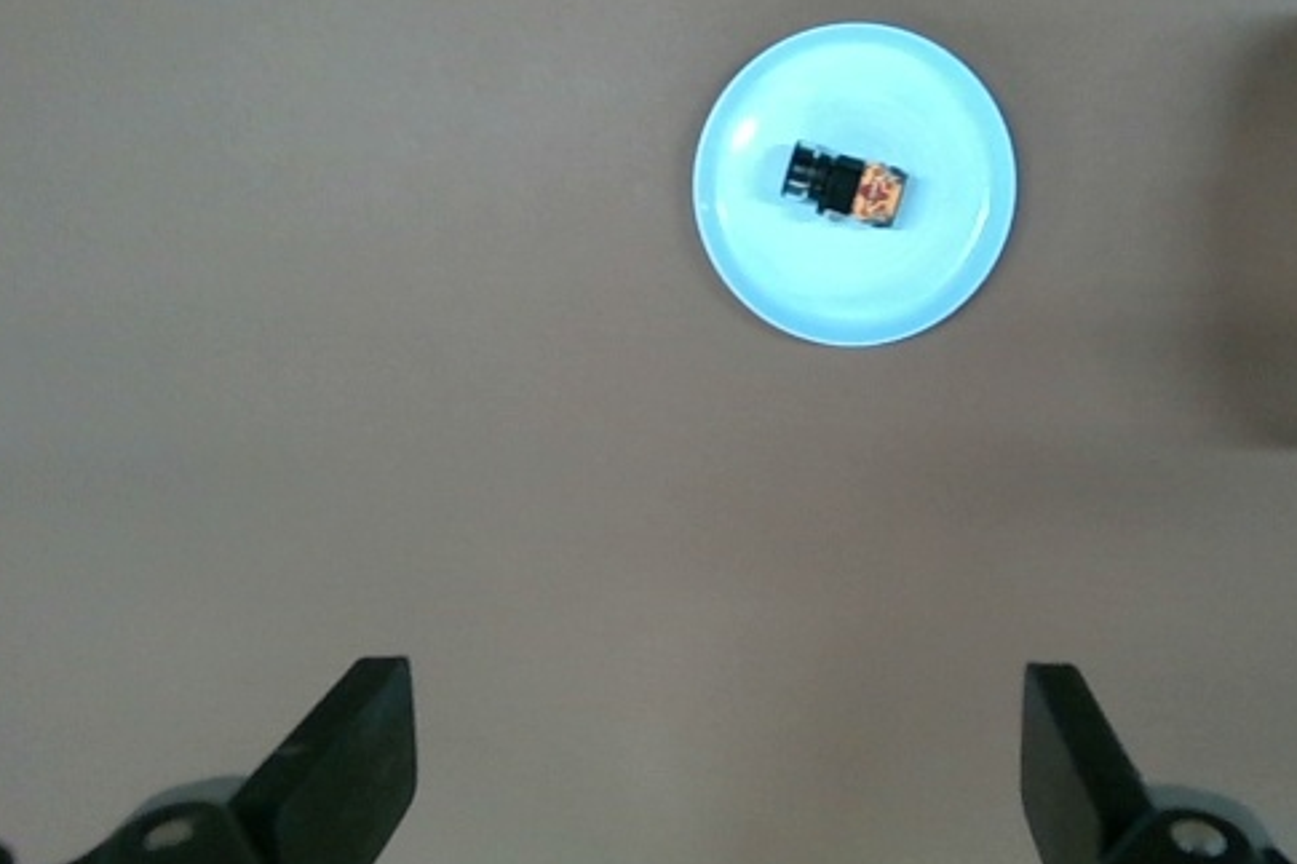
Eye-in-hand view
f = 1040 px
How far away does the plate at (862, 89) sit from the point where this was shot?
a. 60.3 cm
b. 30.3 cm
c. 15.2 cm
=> a
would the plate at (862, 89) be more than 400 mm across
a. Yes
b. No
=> b
